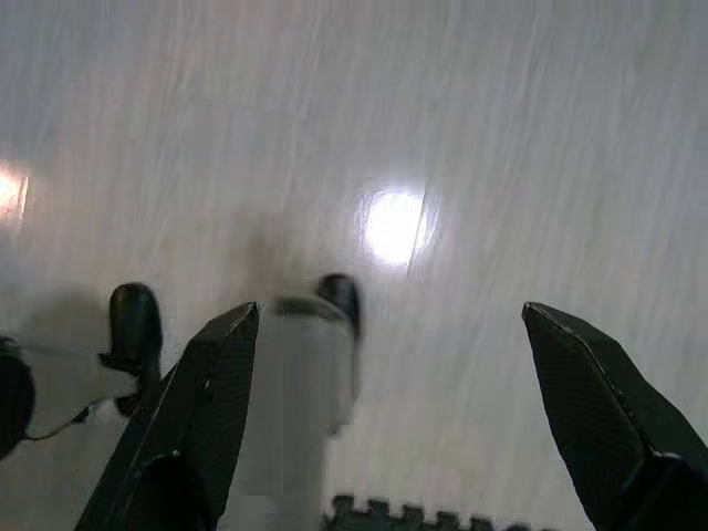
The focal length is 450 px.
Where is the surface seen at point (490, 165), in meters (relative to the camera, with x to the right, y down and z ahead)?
(0.178, -0.123, 0.593)

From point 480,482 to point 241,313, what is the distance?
0.609 meters

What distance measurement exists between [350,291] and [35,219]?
44.4cm

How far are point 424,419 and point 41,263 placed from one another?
0.568 m

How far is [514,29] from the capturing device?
582 mm

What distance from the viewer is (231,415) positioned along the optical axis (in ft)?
0.275

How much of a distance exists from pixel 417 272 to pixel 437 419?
202 millimetres

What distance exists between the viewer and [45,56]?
60.3 cm

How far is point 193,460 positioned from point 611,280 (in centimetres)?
64.2

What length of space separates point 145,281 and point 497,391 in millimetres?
501

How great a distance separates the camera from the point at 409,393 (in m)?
0.608

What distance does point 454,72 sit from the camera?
0.587 metres

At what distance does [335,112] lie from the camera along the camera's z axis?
0.597 meters

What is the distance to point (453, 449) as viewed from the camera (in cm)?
60.5

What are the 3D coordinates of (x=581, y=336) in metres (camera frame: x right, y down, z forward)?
(0.043, 0.015, 0.086)

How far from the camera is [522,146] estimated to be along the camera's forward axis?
0.592 meters

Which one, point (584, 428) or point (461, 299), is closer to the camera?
point (584, 428)

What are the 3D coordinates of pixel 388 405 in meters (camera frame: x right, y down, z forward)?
(0.046, 0.199, 0.608)

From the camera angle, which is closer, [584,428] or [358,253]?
[584,428]

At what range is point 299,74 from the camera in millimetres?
598
